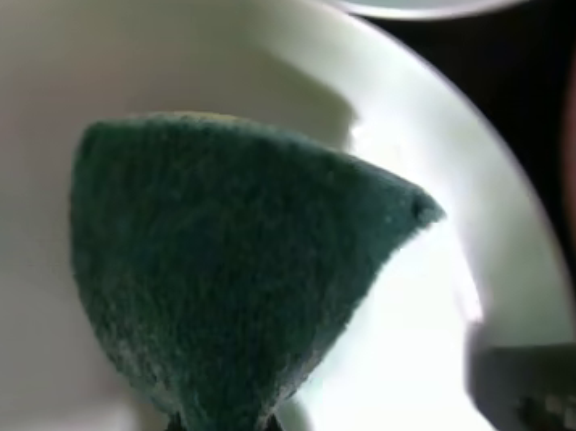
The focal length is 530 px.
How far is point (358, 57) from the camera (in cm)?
10.2
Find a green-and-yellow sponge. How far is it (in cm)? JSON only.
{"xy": [220, 288], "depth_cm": 7.7}
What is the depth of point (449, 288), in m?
0.126
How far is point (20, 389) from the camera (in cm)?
10.2
